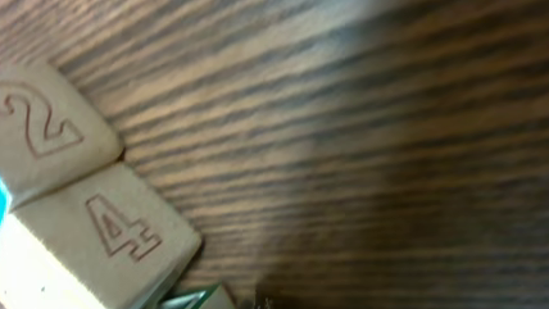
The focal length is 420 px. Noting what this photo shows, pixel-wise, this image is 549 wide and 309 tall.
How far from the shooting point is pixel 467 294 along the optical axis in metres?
0.075

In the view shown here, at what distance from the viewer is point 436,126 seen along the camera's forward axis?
6.8 cm

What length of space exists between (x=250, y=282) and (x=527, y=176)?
62 millimetres

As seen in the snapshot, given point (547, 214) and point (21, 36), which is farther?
point (21, 36)

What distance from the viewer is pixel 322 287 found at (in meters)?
0.089

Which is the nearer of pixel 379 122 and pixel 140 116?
pixel 379 122

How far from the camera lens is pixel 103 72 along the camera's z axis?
0.315 feet

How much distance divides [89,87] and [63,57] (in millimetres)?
10

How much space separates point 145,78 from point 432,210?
0.064 m

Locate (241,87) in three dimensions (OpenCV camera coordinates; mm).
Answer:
(-6, -13, 81)

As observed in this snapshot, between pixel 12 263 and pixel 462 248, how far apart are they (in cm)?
8.8

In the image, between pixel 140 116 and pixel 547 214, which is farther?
pixel 140 116

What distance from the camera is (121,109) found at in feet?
0.320

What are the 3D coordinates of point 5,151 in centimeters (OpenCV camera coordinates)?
(-5.3, -0.1, 7.9)

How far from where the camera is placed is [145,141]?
0.319ft

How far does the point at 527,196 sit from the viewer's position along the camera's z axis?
2.59 inches

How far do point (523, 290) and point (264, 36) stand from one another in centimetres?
6.3

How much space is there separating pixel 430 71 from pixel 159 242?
0.065m

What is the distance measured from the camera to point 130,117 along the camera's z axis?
0.097 metres

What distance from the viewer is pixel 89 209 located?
0.087 metres

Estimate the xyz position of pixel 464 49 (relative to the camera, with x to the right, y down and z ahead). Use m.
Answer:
(0.028, -0.016, 0.063)
